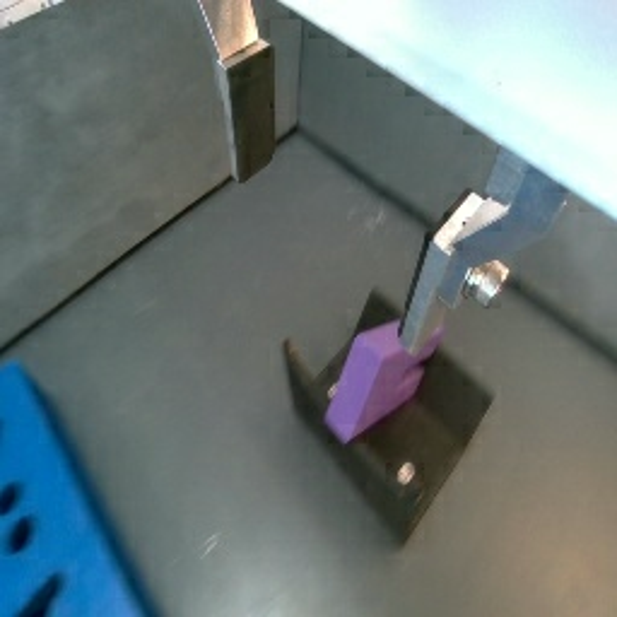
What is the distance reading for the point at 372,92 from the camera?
46.7cm

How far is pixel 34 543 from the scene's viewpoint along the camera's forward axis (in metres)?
0.245

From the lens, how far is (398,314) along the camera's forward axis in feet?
1.070

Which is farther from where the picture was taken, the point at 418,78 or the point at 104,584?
the point at 104,584

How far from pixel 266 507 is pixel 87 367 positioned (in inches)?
8.46

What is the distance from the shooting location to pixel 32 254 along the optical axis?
0.399 m

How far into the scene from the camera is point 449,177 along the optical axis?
0.409 metres

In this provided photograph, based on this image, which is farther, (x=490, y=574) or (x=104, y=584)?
(x=490, y=574)

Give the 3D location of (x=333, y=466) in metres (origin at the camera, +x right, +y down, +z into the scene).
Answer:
(0.026, 0.094, 0.305)

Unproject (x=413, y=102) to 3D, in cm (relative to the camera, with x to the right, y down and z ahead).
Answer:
(13.0, -18.1, 43.5)

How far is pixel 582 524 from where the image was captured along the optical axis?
0.268m

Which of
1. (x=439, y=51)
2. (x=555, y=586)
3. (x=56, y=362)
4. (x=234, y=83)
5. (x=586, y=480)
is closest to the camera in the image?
(x=439, y=51)

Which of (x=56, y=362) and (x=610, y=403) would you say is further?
(x=56, y=362)

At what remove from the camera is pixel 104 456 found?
12.81 inches

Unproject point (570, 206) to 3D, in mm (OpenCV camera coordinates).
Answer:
(248, -73, 344)

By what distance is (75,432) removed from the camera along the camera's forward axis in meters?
0.339

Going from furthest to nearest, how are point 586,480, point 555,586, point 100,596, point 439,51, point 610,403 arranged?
point 610,403 → point 586,480 → point 555,586 → point 100,596 → point 439,51

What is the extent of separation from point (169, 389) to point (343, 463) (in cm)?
17.2

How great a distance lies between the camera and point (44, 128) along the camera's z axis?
15.82 inches

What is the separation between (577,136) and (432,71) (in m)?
0.027

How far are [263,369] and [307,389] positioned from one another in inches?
3.57

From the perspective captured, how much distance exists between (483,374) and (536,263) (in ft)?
0.340

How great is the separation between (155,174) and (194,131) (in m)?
0.064
